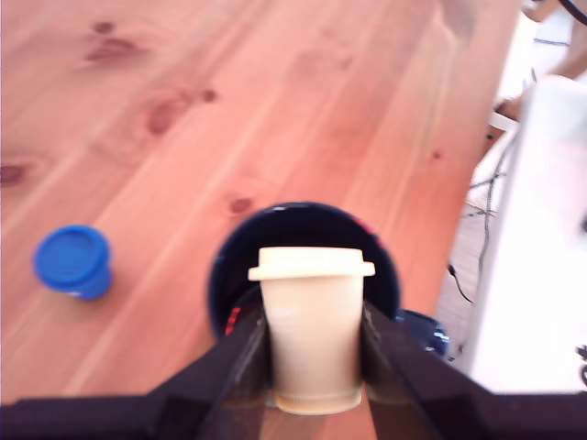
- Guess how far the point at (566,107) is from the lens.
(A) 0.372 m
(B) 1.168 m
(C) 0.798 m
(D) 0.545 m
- A
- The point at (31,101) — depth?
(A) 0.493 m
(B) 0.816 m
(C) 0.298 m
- C
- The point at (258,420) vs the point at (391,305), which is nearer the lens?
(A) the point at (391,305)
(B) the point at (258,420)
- B
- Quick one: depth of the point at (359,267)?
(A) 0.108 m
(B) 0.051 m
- A
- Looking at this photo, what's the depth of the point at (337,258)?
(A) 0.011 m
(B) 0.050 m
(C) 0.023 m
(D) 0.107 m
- D
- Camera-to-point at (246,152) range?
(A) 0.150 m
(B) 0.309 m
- B
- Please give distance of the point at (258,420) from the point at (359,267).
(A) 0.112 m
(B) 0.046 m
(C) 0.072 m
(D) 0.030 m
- B
